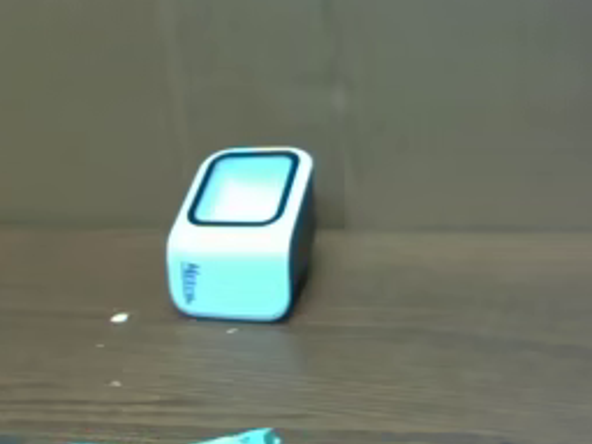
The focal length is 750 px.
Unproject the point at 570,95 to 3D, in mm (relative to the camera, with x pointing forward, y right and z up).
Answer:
(589, 192, 90)

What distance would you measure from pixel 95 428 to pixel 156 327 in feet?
0.39

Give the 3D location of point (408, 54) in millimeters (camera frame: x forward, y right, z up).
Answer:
(606, 82, 128)

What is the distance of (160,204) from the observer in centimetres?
71.7

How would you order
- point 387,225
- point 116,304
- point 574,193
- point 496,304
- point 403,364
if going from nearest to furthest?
point 403,364, point 496,304, point 116,304, point 574,193, point 387,225

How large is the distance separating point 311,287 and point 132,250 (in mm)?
186

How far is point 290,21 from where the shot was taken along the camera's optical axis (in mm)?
619

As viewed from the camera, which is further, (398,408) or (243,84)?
(243,84)

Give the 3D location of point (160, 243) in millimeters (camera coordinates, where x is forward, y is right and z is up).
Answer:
(672, -124, -20)

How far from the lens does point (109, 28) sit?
66.0 cm

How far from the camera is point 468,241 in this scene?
2.024ft

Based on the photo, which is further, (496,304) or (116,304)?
(116,304)

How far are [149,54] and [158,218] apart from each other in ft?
0.52

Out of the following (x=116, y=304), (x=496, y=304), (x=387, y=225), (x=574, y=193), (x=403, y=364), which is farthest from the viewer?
(x=387, y=225)

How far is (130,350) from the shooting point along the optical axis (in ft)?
1.67

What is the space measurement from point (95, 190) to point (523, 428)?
1.548 feet

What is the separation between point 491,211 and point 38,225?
0.44 meters

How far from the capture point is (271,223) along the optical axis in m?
0.53

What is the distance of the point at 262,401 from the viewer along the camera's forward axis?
17.45 inches

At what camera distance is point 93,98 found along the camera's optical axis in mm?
691

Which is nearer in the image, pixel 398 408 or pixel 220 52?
pixel 398 408

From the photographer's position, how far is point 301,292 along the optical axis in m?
0.56

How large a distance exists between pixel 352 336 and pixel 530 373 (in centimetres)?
10.8
